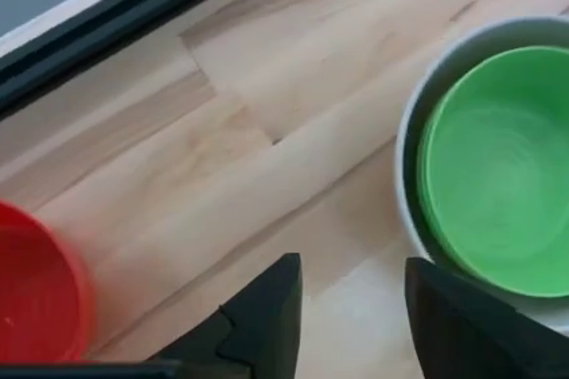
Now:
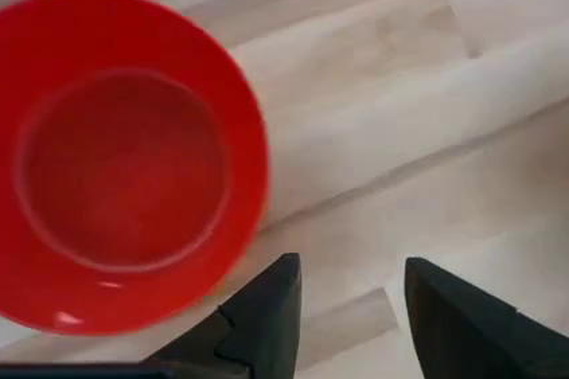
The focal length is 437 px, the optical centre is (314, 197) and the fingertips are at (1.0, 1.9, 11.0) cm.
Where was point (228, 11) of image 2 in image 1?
[59, 160]
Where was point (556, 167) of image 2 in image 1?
[366, 219]
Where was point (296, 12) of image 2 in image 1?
[115, 148]
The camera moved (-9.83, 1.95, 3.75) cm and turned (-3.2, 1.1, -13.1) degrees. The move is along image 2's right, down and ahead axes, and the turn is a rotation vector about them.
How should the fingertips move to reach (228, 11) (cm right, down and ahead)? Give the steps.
Same point in image 1: (59, 160)
Lens distortion: small
Without the rotation = (59, 160) rotated by (3.2, -1.1, 13.1) degrees = (63, 76)
Parallax in x = 63 - 228 = -165 px
Pixels from centre = 63 - 314 = -251 px
Depth = (focal length * move right - pixels from centre * move ahead) / parallax = (437 * (-9.83) - (-251) * 3.75) / (-165) = (-4295.71 - (-941.25)) / (-165) = -3354.46 / (-165) = 20.3 cm
Right of the camera = (x - centre x) * depth / focal length = (228 - 314) * 20.3 / 437 = -4.0 cm
Down from the camera = (y - centre y) * depth / focal length = (11 - 197) * 20.3 / 437 = -8.6 cm
Offset = (right, down, depth) - fingertips = (-4.0, -8.6, 20.3) - (1.0, 1.9, 11.0) = (-5.0, -10.5, 9.3) cm
Is that point where the fingertips would close? no
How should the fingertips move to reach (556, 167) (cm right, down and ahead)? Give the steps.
Same point in image 1: (366, 219)
Lens distortion: small
Without the rotation = (366, 219) rotated by (3.2, -1.1, 13.1) degrees = (354, 205)
Parallax in x = 354 - 556 = -202 px
Pixels from centre = 354 - 314 = 40 px
Depth = (focal length * move right - pixels from centre * move ahead) / parallax = (437 * (-9.83) - 40 * 3.75) / (-202) = (-4295.71 - 150) / (-202) = -4445.71 / (-202) = 22.0 cm
Right of the camera = (x - centre x) * depth / focal length = (556 - 314) * 22.0 / 437 = 12.2 cm
Down from the camera = (y - centre y) * depth / focal length = (167 - 197) * 22.0 / 437 = -1.5 cm
Offset = (right, down, depth) - fingertips = (12.2, -1.5, 22.0) - (1.0, 1.9, 11.0) = (11.2, -3.4, 11.0) cm
Is that point where the fingertips would close? no
